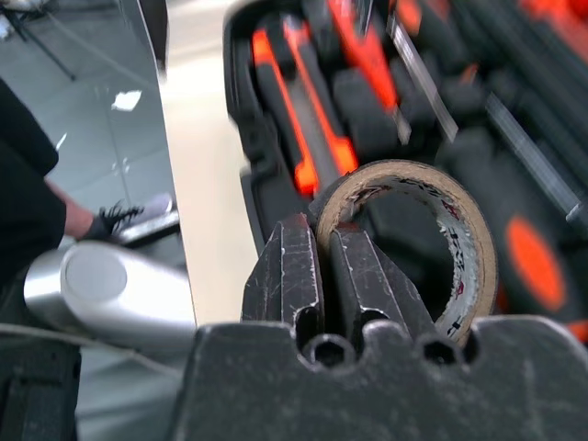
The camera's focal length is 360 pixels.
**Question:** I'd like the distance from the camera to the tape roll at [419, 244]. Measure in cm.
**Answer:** 13.9cm.

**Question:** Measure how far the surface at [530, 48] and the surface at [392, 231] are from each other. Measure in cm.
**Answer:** 11.5cm.

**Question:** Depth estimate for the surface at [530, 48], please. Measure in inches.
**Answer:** 6.7in.

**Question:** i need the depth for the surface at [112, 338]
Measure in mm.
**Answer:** 358mm.

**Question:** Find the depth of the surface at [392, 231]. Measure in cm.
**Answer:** 14.4cm.

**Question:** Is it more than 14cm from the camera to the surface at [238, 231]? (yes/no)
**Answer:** Yes.

